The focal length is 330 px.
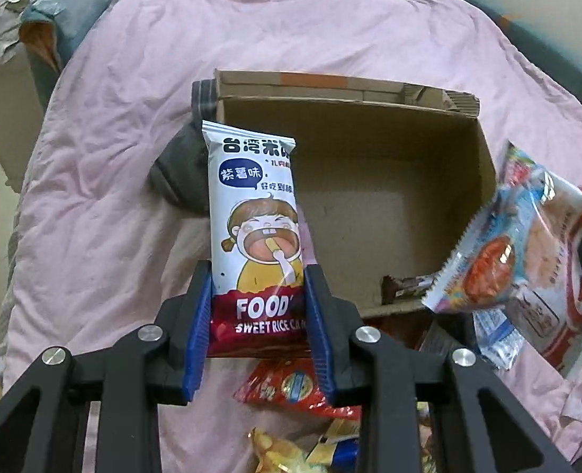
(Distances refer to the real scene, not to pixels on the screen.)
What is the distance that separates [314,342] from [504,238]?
0.122m

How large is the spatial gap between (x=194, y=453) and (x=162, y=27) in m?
0.676

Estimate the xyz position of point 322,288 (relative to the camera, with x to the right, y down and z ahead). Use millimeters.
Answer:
(10, 17, 108)

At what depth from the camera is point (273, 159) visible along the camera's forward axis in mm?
132

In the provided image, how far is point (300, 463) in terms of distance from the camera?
0.618 ft

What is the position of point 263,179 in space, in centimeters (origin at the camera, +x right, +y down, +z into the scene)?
(-1.1, -2.2, 12.6)

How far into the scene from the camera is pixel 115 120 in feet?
1.260

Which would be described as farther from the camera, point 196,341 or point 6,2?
point 6,2

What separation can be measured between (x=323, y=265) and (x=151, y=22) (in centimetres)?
52.9

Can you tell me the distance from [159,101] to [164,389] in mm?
478

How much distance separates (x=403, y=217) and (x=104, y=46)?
0.487m

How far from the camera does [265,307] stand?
10.8cm

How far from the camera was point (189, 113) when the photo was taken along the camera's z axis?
45.5cm

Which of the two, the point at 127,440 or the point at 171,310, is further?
the point at 171,310

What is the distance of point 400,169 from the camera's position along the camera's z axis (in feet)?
1.263

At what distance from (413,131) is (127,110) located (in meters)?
0.379

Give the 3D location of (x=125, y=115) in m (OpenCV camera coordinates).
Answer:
(-0.233, -0.166, 0.395)

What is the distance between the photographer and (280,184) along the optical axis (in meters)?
0.129

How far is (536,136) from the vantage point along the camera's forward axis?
0.589 m

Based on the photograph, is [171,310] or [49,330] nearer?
[171,310]

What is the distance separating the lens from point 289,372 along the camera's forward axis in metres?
0.240

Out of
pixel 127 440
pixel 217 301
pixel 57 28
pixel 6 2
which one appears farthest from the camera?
pixel 6 2

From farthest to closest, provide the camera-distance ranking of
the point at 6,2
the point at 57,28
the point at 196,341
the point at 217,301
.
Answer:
the point at 6,2, the point at 57,28, the point at 217,301, the point at 196,341
